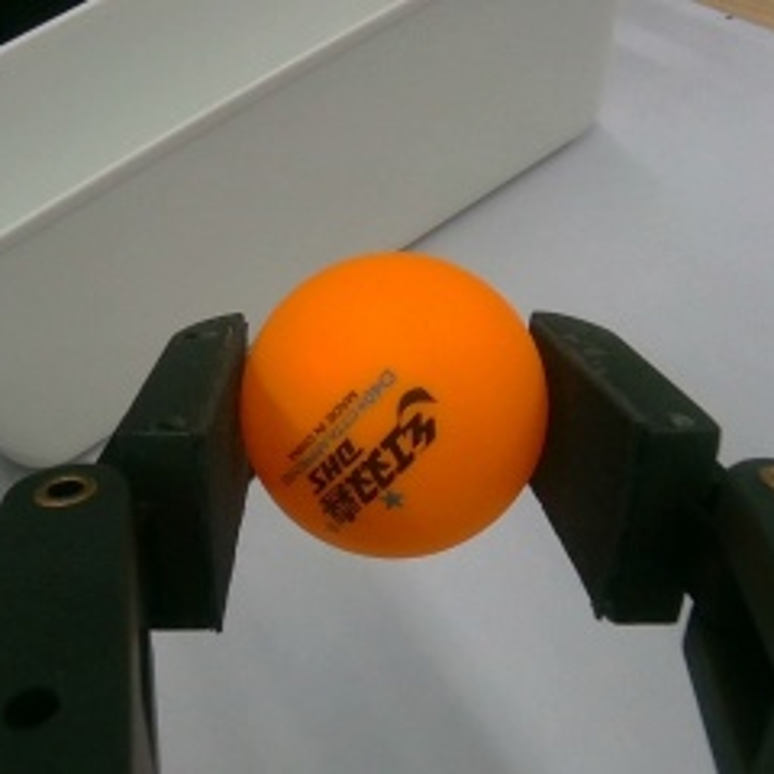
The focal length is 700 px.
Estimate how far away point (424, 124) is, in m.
0.231
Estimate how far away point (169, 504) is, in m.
0.075
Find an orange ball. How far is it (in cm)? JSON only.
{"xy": [391, 401], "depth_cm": 8.0}
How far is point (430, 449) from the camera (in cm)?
8.0
